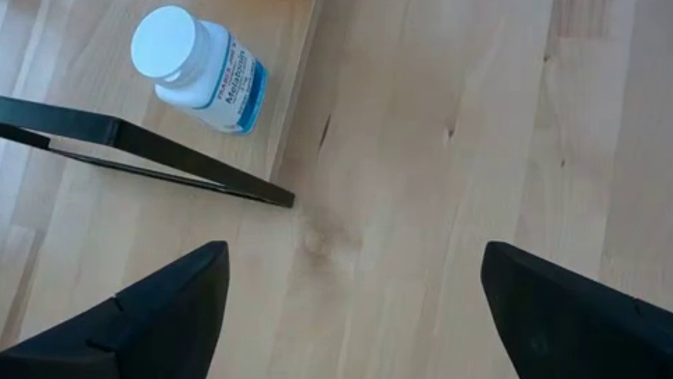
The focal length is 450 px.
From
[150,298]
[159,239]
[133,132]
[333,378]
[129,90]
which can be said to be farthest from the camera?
[159,239]

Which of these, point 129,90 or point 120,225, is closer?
point 129,90

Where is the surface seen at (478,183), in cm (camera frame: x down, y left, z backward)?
(-0.4, -9.1, -29.7)

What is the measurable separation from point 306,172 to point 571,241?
0.177 metres

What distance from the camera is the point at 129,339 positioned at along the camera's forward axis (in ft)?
0.205

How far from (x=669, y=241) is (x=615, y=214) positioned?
30 millimetres

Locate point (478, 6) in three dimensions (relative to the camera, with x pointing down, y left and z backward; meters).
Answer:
(-0.127, -0.098, -0.318)

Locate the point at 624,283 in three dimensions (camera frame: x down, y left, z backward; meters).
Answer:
(0.054, -0.165, -0.266)

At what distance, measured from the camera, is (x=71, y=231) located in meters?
0.380

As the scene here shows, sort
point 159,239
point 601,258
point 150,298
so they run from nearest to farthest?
point 150,298
point 601,258
point 159,239

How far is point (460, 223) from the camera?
296 millimetres

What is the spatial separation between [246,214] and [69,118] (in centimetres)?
18.4

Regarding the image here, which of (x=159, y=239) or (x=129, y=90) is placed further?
(x=159, y=239)

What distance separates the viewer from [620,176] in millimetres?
277

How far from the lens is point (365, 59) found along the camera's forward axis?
1.094 ft

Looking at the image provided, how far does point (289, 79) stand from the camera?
11.65 inches

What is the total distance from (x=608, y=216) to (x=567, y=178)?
31 millimetres

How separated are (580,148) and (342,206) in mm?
154

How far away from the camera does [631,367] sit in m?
0.064

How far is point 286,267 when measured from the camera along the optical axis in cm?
32.2

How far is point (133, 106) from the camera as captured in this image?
32.7 centimetres

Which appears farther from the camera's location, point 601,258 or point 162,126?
point 162,126
